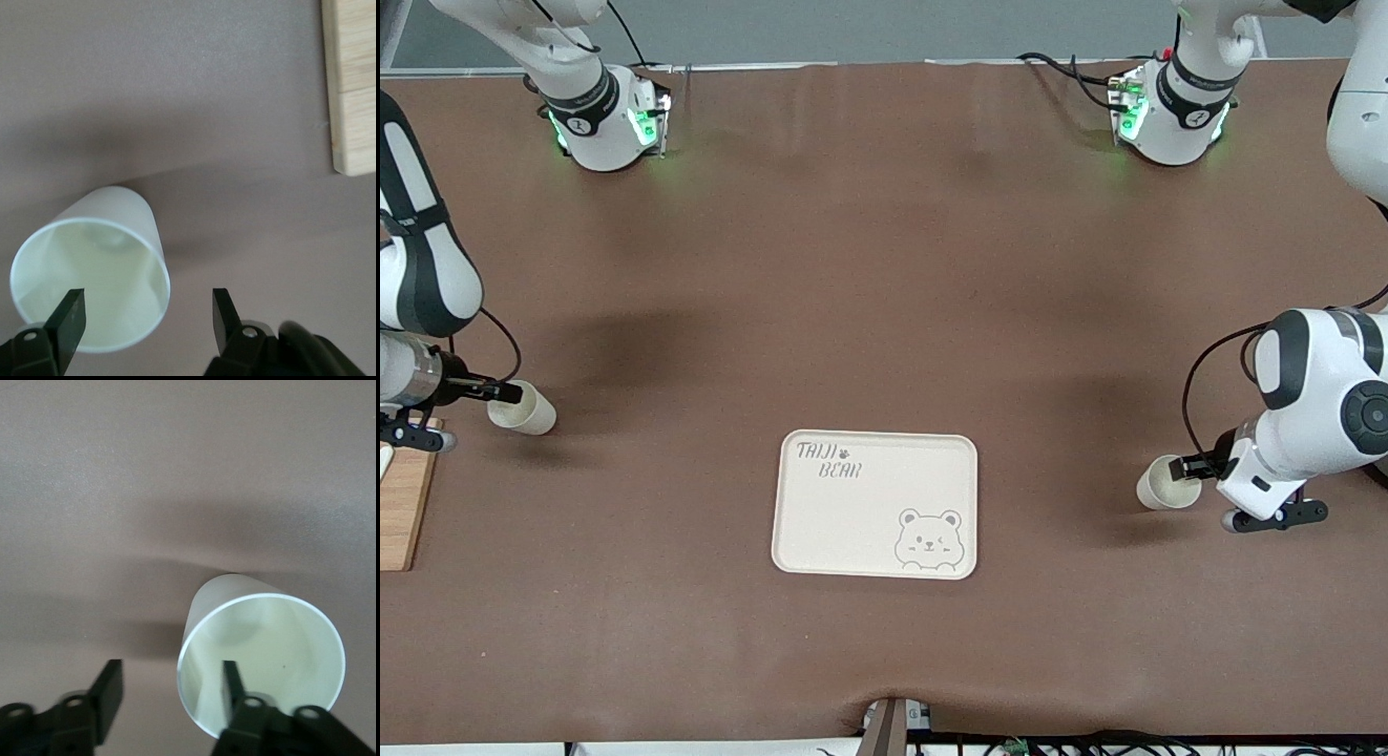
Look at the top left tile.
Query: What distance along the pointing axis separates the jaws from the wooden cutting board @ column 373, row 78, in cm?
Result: approx. 2.8 centimetres
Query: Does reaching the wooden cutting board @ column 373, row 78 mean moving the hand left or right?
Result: right
